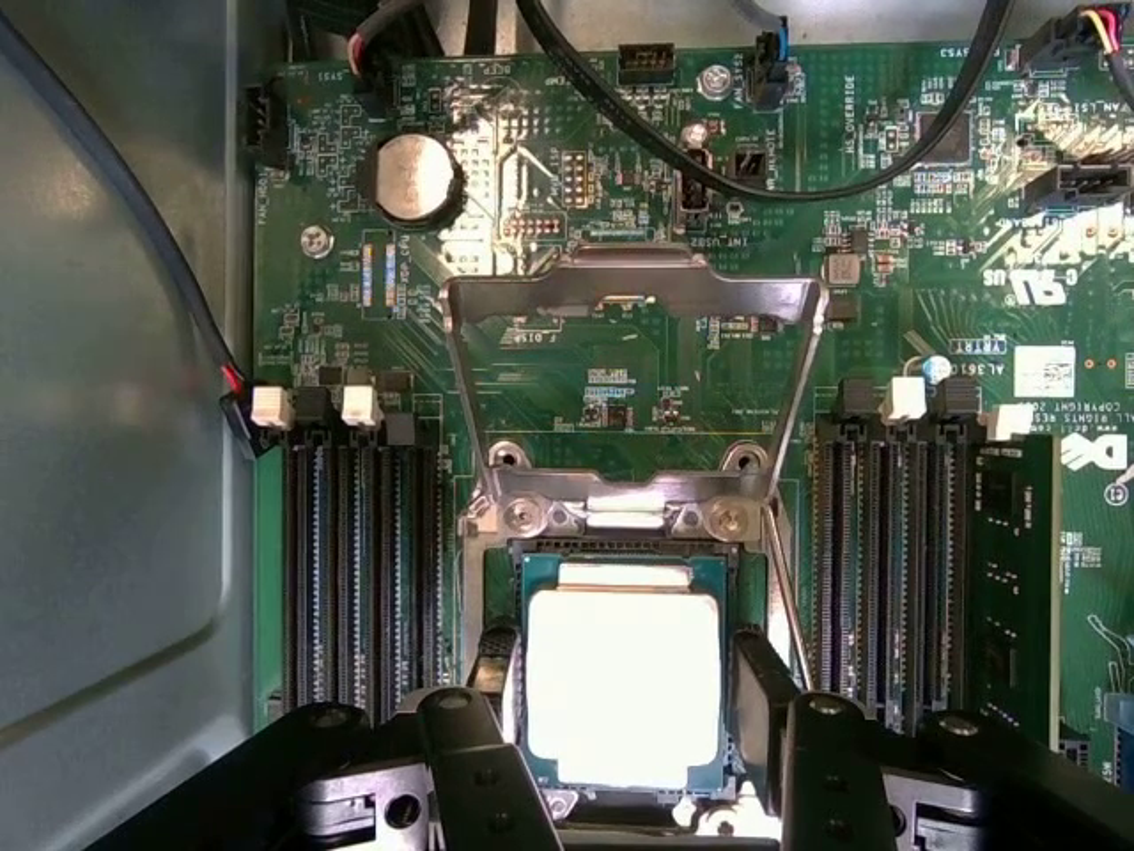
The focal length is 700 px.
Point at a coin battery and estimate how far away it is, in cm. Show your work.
Pixel: (415, 179)
Edges: (419, 133), (419, 231)
Apparent size = 231 - 133 = 98 px
Physical size ≈ 2.2 cm
Depth = focal length · physical size / apparent size = 700 · 2.2 / 98 = 15.7 cm
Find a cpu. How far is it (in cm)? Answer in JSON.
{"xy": [624, 683], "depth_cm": 15.2}
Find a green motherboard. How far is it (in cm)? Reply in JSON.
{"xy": [530, 211], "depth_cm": 16.6}
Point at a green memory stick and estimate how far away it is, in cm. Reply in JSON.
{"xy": [1012, 584], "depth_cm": 13.8}
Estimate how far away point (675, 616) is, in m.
0.15
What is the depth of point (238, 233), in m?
0.17
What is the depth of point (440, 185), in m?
0.16
